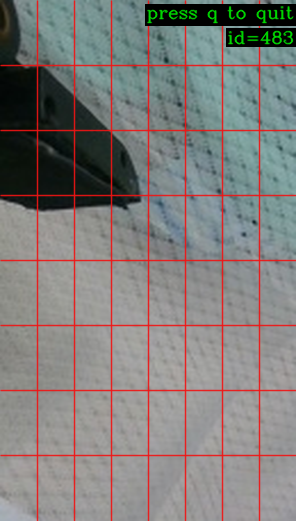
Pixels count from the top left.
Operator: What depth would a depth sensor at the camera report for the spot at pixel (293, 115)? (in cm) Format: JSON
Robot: {"estimate_cm": 22.6}
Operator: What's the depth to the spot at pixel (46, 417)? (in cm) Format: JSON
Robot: {"estimate_cm": 17.9}
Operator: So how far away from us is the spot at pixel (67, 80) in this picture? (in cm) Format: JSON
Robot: {"estimate_cm": 18.6}
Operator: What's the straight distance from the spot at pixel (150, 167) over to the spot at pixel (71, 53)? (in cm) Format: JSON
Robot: {"estimate_cm": 4.9}
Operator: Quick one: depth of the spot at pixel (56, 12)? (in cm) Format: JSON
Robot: {"estimate_cm": 18.6}
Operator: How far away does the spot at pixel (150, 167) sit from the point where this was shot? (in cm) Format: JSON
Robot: {"estimate_cm": 20.4}
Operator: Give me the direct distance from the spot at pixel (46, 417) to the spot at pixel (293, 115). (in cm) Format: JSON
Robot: {"estimate_cm": 16.5}
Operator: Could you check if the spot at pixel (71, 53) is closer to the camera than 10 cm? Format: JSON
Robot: {"estimate": false}
